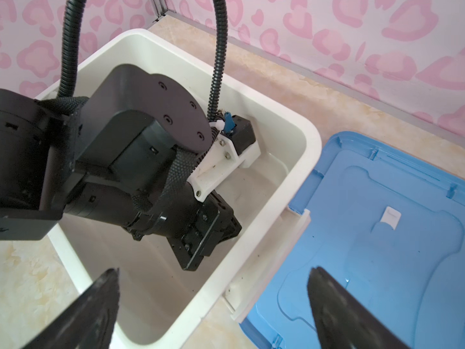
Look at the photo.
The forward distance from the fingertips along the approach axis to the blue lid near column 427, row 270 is 4.7 in.
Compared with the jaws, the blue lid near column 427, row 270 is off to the right.
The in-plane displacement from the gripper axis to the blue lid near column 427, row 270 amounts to 10.9 in to the right and 6.2 in down.
